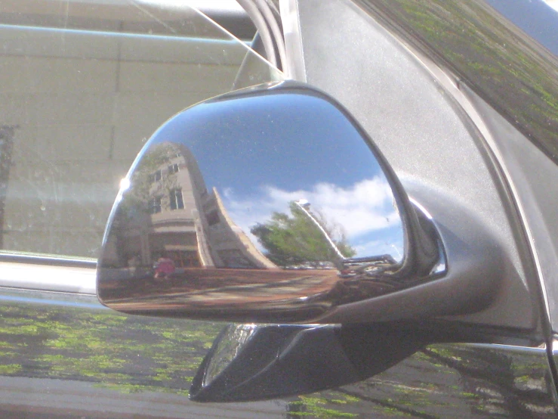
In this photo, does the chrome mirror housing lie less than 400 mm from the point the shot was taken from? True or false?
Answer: false
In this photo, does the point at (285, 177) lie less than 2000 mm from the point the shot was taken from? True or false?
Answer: true
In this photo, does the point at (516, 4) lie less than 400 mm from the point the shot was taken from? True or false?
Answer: false
